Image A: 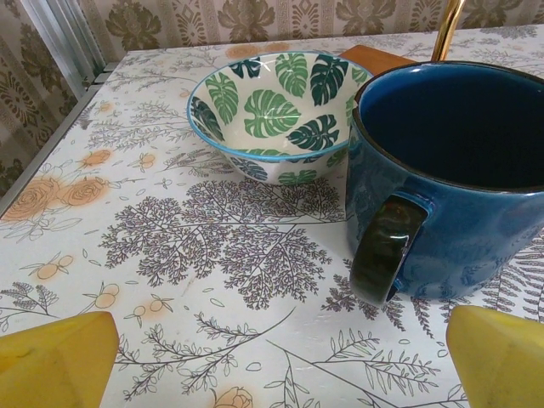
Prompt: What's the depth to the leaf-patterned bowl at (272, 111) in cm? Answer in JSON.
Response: {"value_cm": 25.7}

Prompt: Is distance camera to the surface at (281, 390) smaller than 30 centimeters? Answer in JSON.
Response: {"value": true}

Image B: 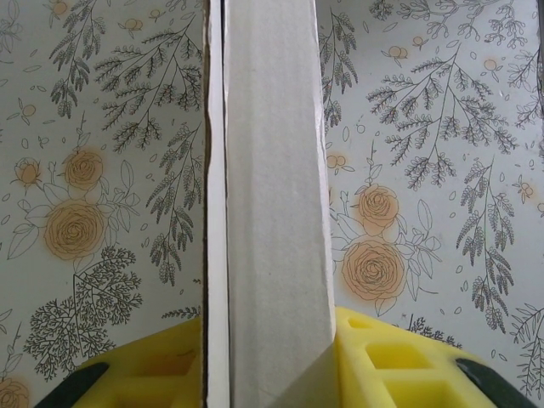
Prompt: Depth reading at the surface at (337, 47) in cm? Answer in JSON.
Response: {"value_cm": 24.6}

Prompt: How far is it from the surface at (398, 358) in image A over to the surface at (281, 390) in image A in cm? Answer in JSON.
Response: {"value_cm": 5.5}

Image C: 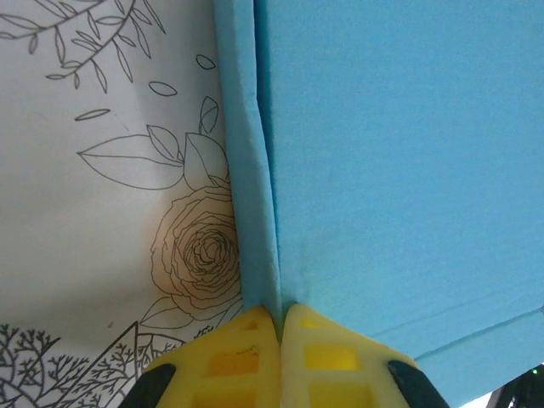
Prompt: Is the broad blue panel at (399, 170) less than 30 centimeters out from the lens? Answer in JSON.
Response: {"value": true}

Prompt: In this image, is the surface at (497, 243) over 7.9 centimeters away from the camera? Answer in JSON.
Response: {"value": true}

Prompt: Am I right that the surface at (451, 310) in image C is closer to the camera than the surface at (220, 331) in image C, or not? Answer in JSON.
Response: {"value": false}

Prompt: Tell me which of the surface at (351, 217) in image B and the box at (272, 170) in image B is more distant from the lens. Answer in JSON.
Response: {"value": "surface at (351, 217) in image B"}

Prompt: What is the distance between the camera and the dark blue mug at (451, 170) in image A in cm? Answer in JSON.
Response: {"value_cm": 19.0}

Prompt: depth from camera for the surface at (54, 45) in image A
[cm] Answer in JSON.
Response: {"value_cm": 38.9}

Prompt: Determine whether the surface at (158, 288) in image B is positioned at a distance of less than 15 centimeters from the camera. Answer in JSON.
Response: {"value": false}

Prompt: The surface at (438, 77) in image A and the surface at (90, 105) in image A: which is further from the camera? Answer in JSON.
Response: {"value": "surface at (90, 105) in image A"}

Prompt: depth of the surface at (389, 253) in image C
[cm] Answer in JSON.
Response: {"value_cm": 12.9}

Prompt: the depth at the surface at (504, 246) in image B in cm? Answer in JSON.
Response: {"value_cm": 20.9}

